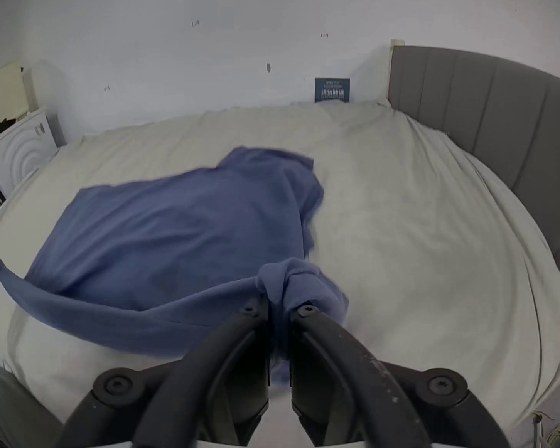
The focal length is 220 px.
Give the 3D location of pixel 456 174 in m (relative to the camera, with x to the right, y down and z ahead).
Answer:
(0.382, -0.096, 0.364)

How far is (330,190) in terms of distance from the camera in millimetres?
383

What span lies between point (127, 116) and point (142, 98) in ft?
0.54

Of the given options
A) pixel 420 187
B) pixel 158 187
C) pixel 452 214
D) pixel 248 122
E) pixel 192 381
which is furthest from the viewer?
pixel 248 122

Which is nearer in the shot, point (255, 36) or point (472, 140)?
point (472, 140)

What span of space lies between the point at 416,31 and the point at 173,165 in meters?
1.25

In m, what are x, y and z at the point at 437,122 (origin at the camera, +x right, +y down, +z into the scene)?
(0.485, -0.299, 0.503)

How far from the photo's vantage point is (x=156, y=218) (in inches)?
14.04

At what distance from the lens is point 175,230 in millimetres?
334

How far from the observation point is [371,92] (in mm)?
914

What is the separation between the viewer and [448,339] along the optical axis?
0.599 feet

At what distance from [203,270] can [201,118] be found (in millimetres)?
781

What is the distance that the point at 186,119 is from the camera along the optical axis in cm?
85.3

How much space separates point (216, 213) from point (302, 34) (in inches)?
37.34

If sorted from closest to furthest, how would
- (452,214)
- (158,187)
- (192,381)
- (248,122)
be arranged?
(192,381) < (452,214) < (158,187) < (248,122)

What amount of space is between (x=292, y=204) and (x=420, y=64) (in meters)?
0.73

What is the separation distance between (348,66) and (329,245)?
98.2 cm

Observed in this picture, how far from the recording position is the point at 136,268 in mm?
285

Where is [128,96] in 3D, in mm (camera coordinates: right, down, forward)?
(-880, -703, 906)

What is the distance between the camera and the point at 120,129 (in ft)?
2.97

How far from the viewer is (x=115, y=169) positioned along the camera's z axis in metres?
0.52

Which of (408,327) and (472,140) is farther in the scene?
(472,140)
